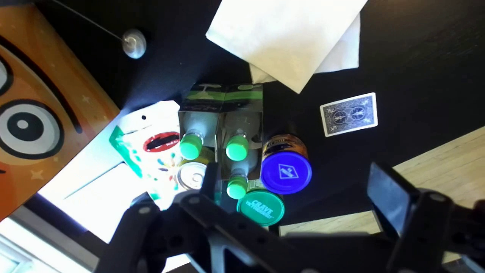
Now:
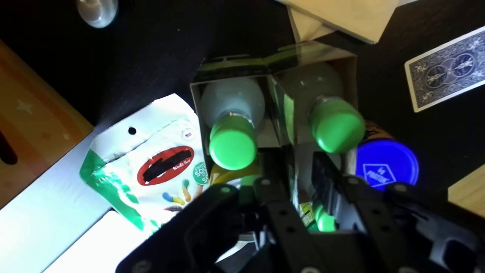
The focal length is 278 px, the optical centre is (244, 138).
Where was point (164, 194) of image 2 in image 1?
[158, 159]
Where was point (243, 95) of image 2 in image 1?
[203, 121]
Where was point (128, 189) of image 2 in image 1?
[136, 152]
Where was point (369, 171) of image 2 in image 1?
[282, 169]
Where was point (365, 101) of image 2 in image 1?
[294, 124]
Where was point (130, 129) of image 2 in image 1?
[142, 116]
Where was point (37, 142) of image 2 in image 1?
[91, 121]
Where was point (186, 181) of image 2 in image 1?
[173, 154]
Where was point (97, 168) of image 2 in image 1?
[119, 136]
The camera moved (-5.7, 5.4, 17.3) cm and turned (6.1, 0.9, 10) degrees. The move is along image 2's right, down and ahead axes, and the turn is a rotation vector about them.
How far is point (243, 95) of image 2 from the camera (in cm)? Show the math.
In image 1: (203, 121)
Lens distortion: small
Corrected for the turn = (203, 121) rotated by (-6.1, -0.9, -10) degrees = (199, 158)
Disparity in y = 158 - 95 = 63 px
Pixels from centre = 158 - 138 = 20 px
Depth = (focal length * move down - pixels from centre * move ahead) / disparity = (278 * 5.4 - 20 * 17.3) / 63 = (1501.2 - 346) / 63 = 1155.2 / 63 = 18.3 cm
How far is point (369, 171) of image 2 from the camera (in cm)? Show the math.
In image 1: (282, 169)
Lens distortion: small
Corrected for the turn = (282, 169) rotated by (-6.1, -0.9, -10) degrees = (286, 192)
Disparity in x = 286 - 369 = -83 px
Pixels from centre = 286 - 244 = 42 px
Depth = (focal length * move right - pixels from centre * move ahead) / disparity = (278 * (-5.7) - 42 * 17.3) / (-83) = (-1584.6 - 726.6) / (-83) = -2311.2 / (-83) = 27.8 cm
